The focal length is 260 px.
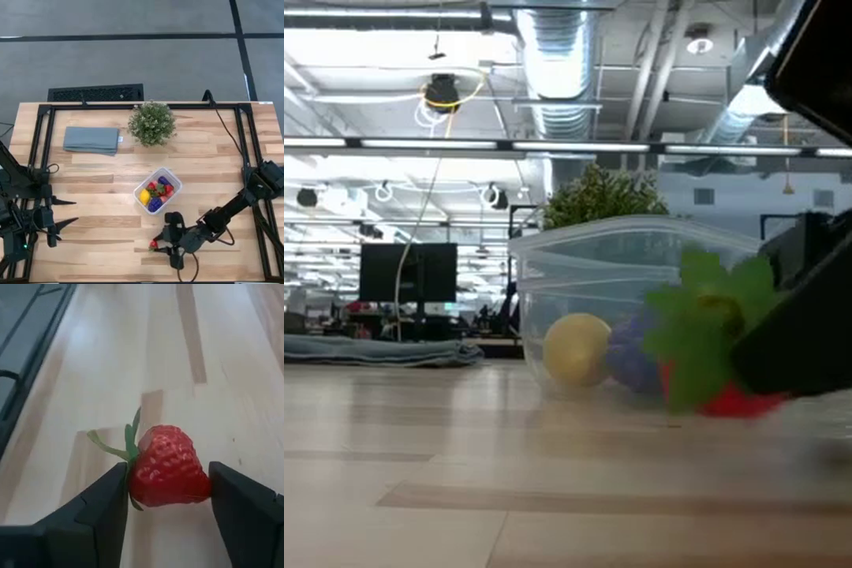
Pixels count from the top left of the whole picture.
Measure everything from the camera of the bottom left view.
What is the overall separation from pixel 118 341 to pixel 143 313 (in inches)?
1.66

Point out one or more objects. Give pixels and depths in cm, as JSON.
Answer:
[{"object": "strawberry", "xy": [167, 467], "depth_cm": 9.7}]

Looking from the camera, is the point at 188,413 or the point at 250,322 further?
the point at 250,322

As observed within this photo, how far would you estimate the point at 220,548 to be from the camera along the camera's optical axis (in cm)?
10.6

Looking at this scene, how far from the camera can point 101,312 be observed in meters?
0.266

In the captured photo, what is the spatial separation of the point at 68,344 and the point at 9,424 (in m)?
0.099

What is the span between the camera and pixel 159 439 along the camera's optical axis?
4.08 inches

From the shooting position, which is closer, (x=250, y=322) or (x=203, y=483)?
(x=203, y=483)

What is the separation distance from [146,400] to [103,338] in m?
0.097

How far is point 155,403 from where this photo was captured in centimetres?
16.6

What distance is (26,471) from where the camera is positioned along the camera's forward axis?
16.2cm

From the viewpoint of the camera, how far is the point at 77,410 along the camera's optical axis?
18.4 centimetres

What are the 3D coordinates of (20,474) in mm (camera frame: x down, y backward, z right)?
(31, -161, -76)

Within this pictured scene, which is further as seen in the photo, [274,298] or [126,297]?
[126,297]

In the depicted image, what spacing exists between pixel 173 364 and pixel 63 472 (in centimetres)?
10.6

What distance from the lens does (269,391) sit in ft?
0.482

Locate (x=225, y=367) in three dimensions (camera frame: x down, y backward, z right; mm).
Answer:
(-39, -169, 55)

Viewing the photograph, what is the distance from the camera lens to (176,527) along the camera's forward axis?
11.6 cm
